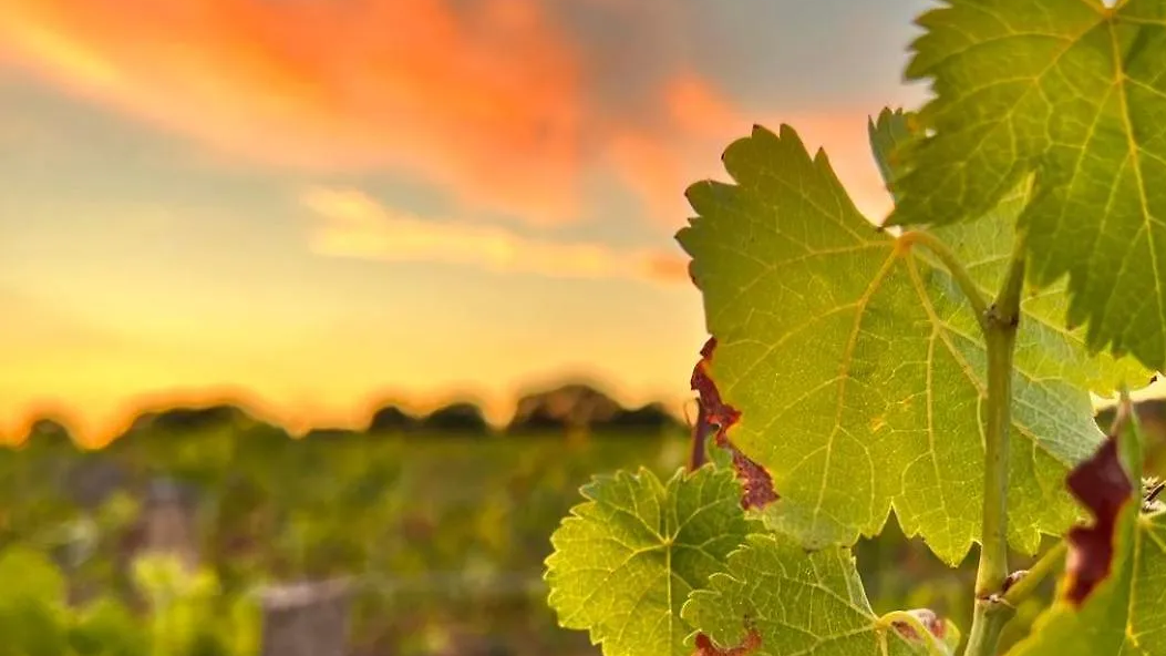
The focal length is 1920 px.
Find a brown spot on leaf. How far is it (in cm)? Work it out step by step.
Pixel: (1105, 511)
Edge pixels: (1081, 603), (1113, 436)
Size in the image = √((1113 - 1081)² + (603 - 436)²) = 170 px
Real size ≈ 4.0 cm
Distance from the camera = focal length × real size / size in the image = 1920 × 4.0 / 170 = 45.2 cm
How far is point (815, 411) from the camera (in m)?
0.572
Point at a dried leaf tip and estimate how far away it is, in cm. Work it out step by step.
Pixel: (722, 427)
Edge pixels: (702, 347), (763, 506)
Size in the image = √((763 - 702)² + (506 - 347)²) = 170 px
Real size ≈ 5.2 cm
Distance from the camera = focal length × real size / size in the image = 1920 × 5.2 / 170 = 58.7 cm
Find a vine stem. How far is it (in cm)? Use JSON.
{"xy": [983, 654], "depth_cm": 54.1}
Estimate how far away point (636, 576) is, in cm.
62.8
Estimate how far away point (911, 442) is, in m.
0.581
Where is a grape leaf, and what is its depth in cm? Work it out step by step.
Pixel: (869, 365)
Edge pixels: (691, 190), (1060, 532)
Size in the image = √((1060 - 691)² + (532 - 190)²) = 503 px
Real size ≈ 15.0 cm
Distance from the camera = focal length × real size / size in the image = 1920 × 15.0 / 503 = 57.3 cm
